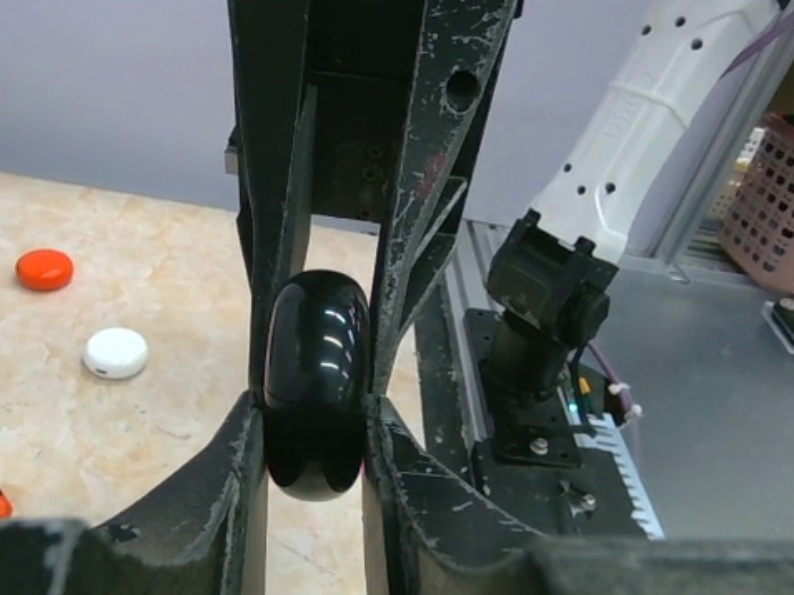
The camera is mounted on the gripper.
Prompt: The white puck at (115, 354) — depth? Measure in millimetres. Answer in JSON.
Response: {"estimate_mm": 502}

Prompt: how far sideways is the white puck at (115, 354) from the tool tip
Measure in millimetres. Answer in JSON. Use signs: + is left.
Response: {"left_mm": 157}

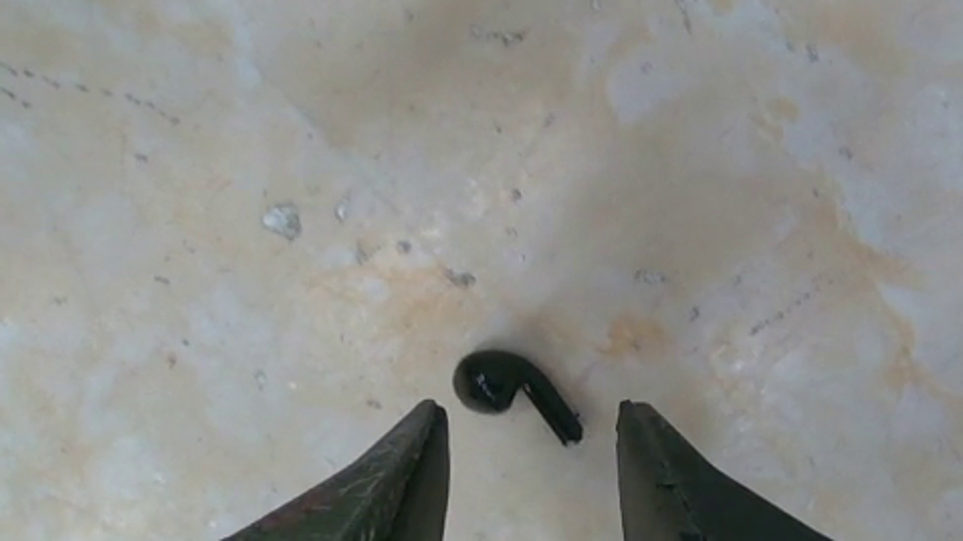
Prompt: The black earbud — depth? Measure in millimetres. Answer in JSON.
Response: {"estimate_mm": 181}

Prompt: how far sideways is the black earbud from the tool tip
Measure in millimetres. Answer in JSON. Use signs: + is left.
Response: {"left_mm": 11}

